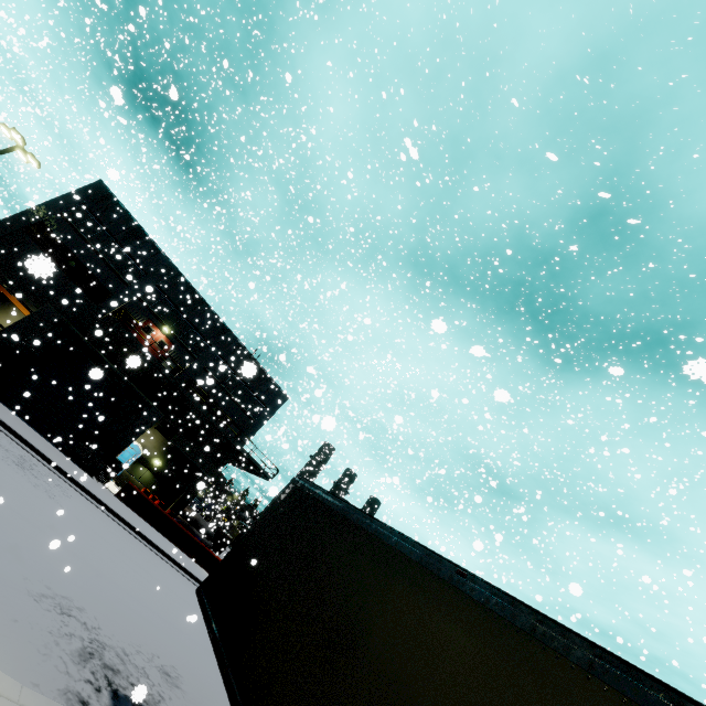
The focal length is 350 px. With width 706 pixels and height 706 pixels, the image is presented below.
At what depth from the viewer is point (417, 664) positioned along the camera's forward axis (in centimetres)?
359

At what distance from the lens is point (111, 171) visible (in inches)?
201

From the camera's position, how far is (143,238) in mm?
30719

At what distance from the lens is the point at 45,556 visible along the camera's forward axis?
329 inches

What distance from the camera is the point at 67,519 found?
1191cm

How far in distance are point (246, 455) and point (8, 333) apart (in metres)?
17.9

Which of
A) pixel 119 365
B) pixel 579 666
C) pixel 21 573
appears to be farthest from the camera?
pixel 119 365

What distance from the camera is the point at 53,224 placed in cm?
2714

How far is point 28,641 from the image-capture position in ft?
17.9

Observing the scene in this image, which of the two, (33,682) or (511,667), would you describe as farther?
(33,682)

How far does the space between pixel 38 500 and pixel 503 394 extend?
14410 mm

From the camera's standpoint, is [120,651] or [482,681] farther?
[120,651]

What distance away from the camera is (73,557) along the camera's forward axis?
9523 mm

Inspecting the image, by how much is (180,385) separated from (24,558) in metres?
21.8

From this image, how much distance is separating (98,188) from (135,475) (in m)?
23.7

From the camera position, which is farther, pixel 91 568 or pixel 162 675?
pixel 91 568

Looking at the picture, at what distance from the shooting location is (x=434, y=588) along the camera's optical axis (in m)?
4.11

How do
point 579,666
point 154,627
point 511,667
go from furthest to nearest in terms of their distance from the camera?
1. point 154,627
2. point 511,667
3. point 579,666

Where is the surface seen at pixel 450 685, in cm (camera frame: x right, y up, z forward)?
(91, -310, 329)

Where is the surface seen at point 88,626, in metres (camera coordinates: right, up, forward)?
(-5.39, -5.57, 7.20)

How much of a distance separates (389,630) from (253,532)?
4122 millimetres

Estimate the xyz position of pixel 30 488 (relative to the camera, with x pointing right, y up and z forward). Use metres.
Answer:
(-10.65, -4.46, 11.65)

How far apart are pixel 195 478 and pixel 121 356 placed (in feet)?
39.3
